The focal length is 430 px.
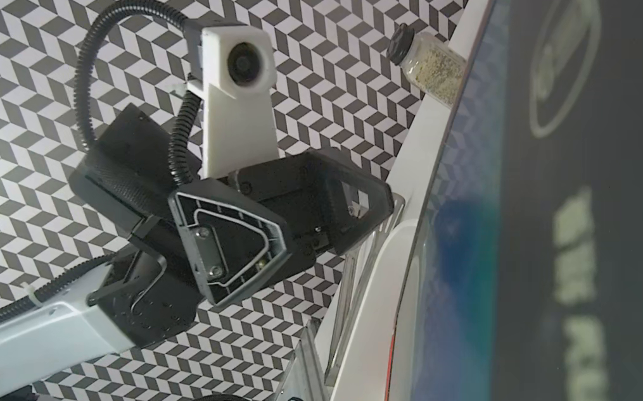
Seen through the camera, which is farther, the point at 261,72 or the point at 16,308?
the point at 16,308

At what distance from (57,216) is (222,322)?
30.2cm

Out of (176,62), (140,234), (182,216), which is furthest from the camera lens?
(176,62)

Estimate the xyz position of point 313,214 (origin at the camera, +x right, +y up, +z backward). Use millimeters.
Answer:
(-4, -9, -276)

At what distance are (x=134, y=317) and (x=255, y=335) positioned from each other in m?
0.484

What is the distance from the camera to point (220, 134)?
0.259 meters

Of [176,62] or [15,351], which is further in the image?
[176,62]

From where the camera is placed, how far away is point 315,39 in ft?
2.274

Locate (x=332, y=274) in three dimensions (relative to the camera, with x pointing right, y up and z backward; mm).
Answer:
(24, -131, -782)

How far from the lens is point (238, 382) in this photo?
2.657ft

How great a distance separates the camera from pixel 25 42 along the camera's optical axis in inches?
24.27

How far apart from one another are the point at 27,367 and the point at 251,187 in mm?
266

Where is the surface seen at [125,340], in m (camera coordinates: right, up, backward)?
(-0.157, -0.107, -0.347)

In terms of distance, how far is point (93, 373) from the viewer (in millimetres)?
741

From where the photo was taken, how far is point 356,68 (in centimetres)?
71.6

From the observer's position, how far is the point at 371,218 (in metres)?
0.264

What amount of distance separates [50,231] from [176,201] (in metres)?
0.558

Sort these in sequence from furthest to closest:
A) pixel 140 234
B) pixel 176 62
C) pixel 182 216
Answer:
pixel 176 62 → pixel 140 234 → pixel 182 216

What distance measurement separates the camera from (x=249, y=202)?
8.62 inches

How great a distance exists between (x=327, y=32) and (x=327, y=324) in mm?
443

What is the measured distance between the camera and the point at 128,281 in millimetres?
330

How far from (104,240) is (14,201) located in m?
0.125
